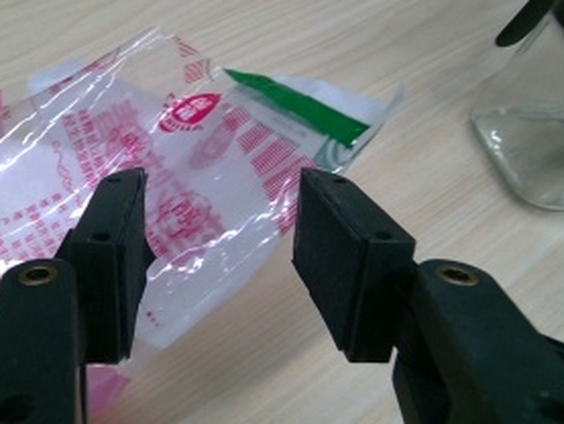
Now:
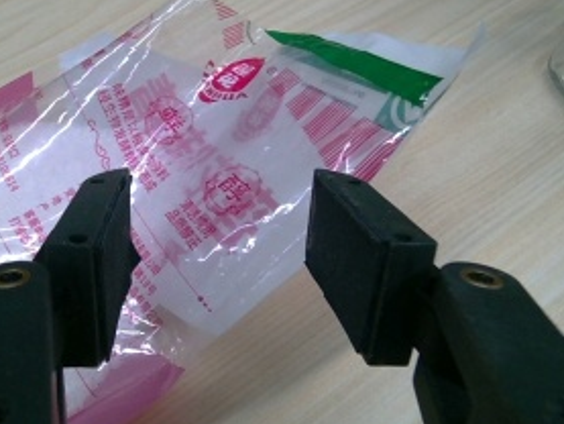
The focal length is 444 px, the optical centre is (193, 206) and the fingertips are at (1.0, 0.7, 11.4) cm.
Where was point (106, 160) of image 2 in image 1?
[68, 180]
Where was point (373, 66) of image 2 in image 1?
[315, 110]
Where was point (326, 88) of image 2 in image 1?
[274, 126]
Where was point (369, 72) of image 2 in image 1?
[311, 115]
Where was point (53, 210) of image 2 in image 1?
[15, 225]
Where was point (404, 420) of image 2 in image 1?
out of view
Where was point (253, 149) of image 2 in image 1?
[206, 178]
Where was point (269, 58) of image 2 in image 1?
[225, 94]
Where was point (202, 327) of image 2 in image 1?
[149, 341]
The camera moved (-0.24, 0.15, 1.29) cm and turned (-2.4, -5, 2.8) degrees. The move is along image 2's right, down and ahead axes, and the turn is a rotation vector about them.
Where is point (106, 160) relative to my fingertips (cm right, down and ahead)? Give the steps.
Same point in image 1: (68, 180)
Lens distortion: small
Without the rotation = (68, 180) rotated by (2.4, 5, -2.8) degrees = (107, 167)
Shift in y = 167 - 160 = 7 px, too small to triangulate
Depth by eye: about 15.9 cm
Right of the camera = (x - centre x) * depth / focal length = (106 - 193) * 15.9 / 444 = -3.1 cm
Down from the camera = (y - centre y) * depth / focal length = (160 - 206) * 15.9 / 444 = -1.6 cm
Offset = (right, down, depth) - fingertips = (-3.1, -1.6, 15.9) - (1.0, 0.7, 11.4) = (-4.1, -2.3, 4.5) cm
Is that point where the fingertips would close? no
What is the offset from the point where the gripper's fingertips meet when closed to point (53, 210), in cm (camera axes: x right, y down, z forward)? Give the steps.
Same point in image 1: (15, 225)
Lens distortion: small
Without the rotation = (15, 225) rotated by (2.4, 5, -2.8) degrees = (59, 214)
Shift in x = 59 - 53 = 6 px, too small to triangulate
Depth by eye: about 15.2 cm
Right of the camera = (x - centre x) * depth / focal length = (53 - 193) * 15.2 / 444 = -4.8 cm
Down from the camera = (y - centre y) * depth / focal length = (210 - 206) * 15.2 / 444 = 0.1 cm
Offset = (right, down, depth) - fingertips = (-4.8, 0.1, 15.2) - (1.0, 0.7, 11.4) = (-5.8, -0.6, 3.8) cm
Is that point where the fingertips would close? no
